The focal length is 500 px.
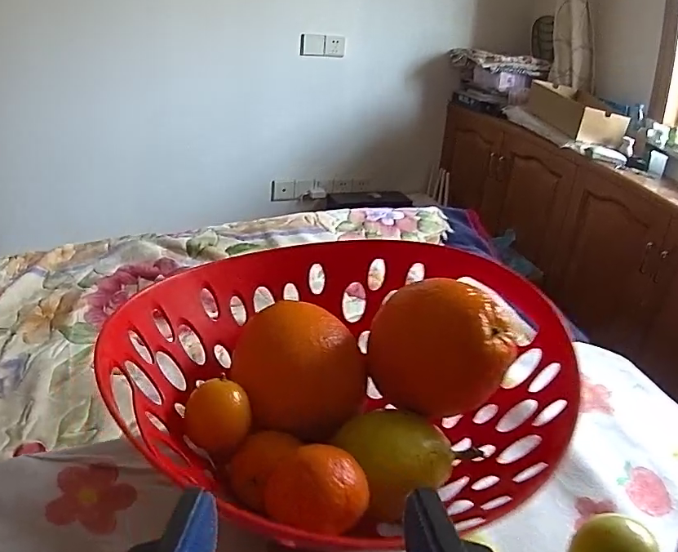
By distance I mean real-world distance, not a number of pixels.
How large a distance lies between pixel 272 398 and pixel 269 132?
1.753 meters

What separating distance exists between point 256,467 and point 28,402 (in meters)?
0.595

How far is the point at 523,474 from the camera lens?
8.02 inches

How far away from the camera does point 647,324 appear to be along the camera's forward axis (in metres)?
1.266

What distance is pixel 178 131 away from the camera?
173.6cm

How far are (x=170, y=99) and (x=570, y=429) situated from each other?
1781mm

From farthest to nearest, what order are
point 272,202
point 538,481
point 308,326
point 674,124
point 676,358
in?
1. point 272,202
2. point 674,124
3. point 676,358
4. point 308,326
5. point 538,481

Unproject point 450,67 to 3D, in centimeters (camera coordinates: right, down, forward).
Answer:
(47.4, -90.4, 197.8)

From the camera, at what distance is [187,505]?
0.325 feet

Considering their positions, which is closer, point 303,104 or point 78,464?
point 78,464

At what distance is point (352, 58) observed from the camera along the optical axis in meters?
1.832

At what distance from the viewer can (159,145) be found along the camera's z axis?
5.696 ft

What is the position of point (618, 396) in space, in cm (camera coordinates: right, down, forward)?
(23.9, 9.1, 36.9)

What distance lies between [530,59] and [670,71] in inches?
22.37

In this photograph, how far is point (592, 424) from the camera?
1.100ft

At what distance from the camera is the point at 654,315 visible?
1.240m

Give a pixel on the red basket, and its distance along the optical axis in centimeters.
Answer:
[153,353], 25.3 centimeters
